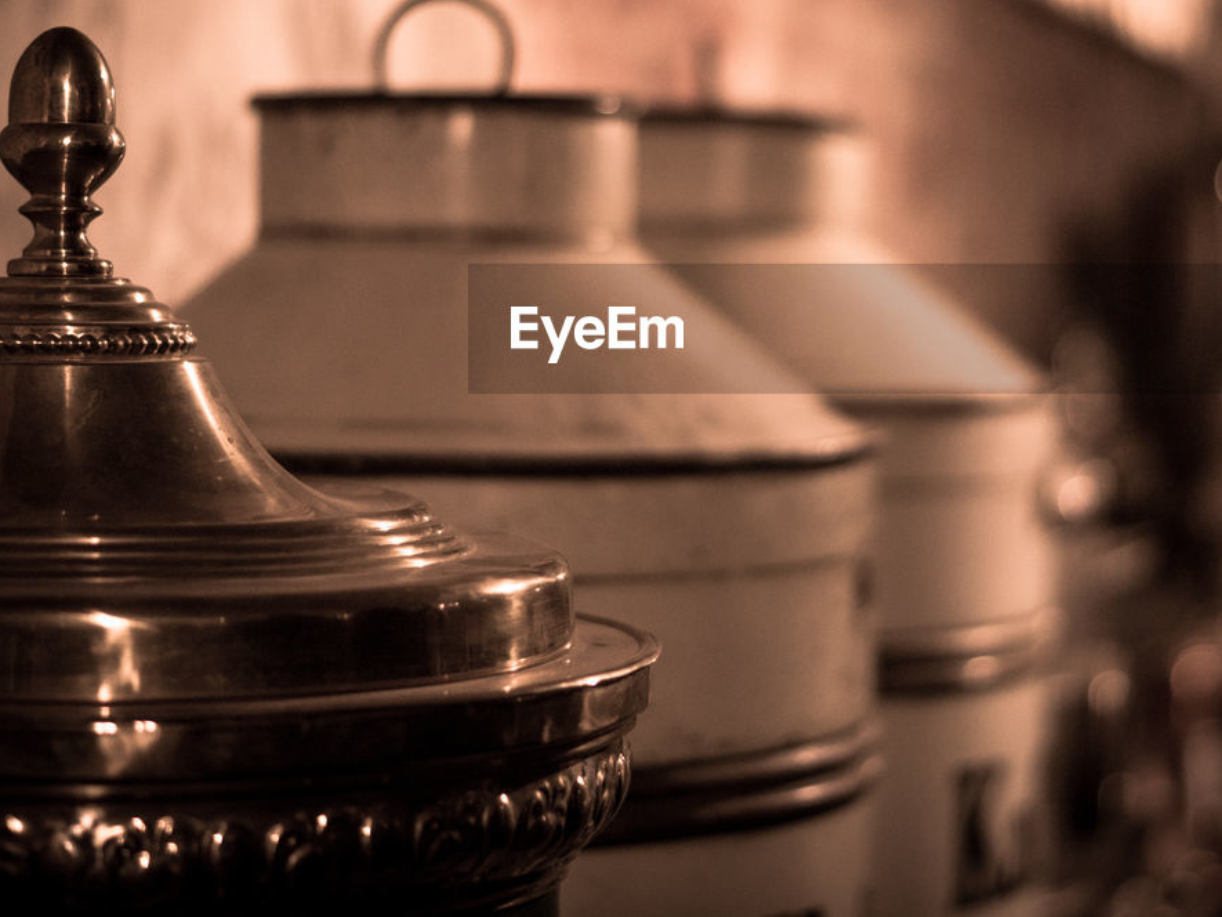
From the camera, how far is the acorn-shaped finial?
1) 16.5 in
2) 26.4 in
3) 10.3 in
2)
